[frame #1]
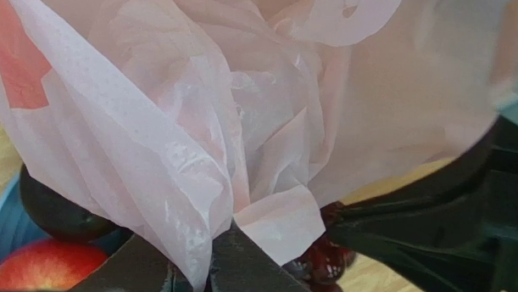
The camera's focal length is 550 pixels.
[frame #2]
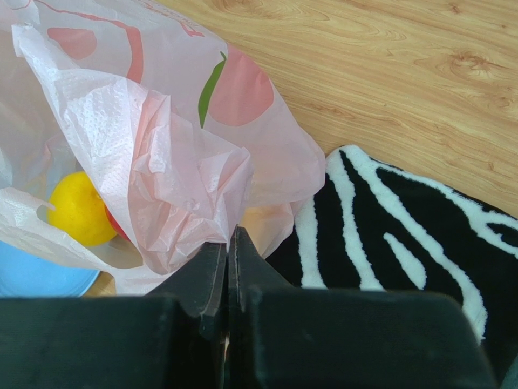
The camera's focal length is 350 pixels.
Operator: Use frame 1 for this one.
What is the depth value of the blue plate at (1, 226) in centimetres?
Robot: 31.0 cm.
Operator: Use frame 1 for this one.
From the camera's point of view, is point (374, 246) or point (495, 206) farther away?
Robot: Point (374, 246).
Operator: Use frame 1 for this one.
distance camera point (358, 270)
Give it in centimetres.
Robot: 40.0 cm.
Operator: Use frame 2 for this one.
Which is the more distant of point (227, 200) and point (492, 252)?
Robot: Point (492, 252).
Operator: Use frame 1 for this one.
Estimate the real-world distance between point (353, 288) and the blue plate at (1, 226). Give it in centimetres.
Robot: 23.9 cm.
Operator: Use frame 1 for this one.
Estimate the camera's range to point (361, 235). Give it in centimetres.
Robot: 26.0 cm.
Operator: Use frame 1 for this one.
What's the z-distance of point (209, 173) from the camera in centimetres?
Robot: 10.8 cm.
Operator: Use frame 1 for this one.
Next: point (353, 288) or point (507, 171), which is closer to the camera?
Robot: Point (507, 171).
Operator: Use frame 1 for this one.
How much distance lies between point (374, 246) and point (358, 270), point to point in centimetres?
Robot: 14.8 cm.
